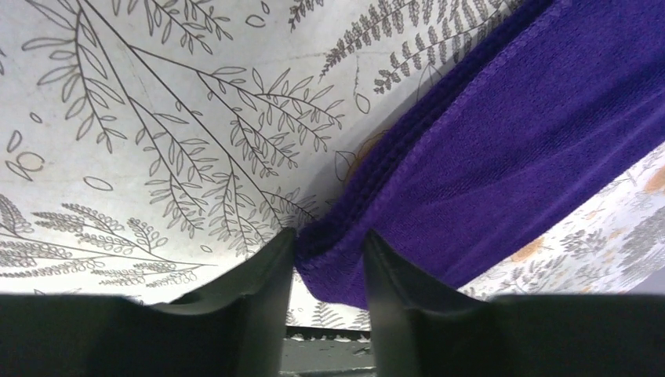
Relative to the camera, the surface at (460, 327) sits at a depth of 39 millimeters.
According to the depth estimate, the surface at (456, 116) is 129 millimeters from the camera.
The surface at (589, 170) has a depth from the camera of 187 millimeters.
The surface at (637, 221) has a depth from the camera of 335 millimeters.
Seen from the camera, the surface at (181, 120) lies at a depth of 100 millimeters.
